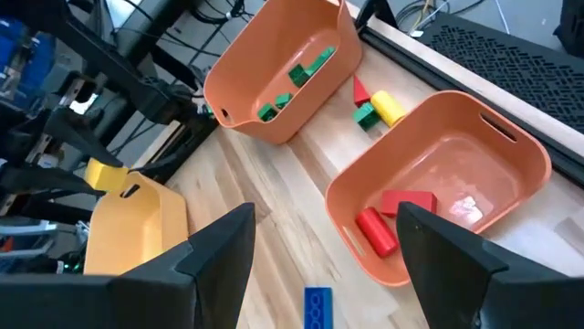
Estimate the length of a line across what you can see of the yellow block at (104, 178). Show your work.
True size ≈ 2.8 cm
Edge pixels: (101, 189), (108, 165)
Size in pixels = √((108 − 101)² + (189 − 165)²) = 25 px
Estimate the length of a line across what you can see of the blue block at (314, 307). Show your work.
True size ≈ 3.7 cm
Edge pixels: (304, 307), (331, 307)
Size in pixels = 331 − 304 = 27 px
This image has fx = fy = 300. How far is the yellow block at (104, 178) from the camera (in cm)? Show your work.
Distance = focal length × true size ÷ size in pixels = 300 × 2.8 ÷ 25 = 33.6 cm
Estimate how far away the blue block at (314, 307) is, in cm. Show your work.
Distance = focal length × true size ÷ size in pixels = 300 × 3.7 ÷ 27 = 41.1 cm
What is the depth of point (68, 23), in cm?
50.1
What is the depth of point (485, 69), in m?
0.664
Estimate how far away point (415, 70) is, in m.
0.435
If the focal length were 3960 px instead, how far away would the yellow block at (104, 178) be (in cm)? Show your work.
Distance = focal length × true size ÷ size in pixels = 3960 × 2.8 ÷ 25 = 443.5 cm
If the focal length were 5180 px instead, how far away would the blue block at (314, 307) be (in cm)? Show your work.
Distance = focal length × true size ÷ size in pixels = 5180 × 3.7 ÷ 27 = 709.9 cm
